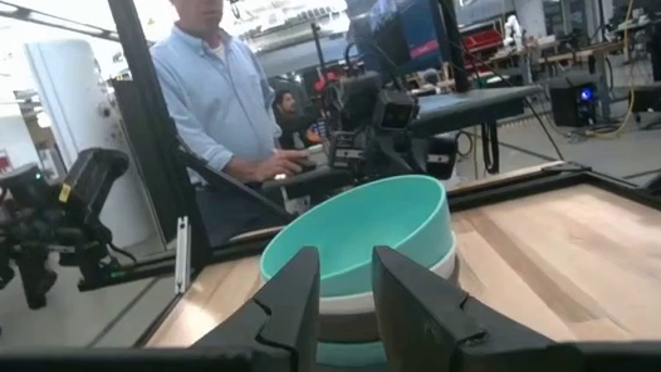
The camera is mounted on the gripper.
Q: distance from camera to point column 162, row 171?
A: Roughly 0.75 m.
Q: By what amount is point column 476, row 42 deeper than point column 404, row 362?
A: Roughly 5.08 m.
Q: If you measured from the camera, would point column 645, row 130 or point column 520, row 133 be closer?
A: Point column 645, row 130.
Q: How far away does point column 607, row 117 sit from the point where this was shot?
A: Roughly 4.44 m.
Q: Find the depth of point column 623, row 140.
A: Roughly 3.93 m.
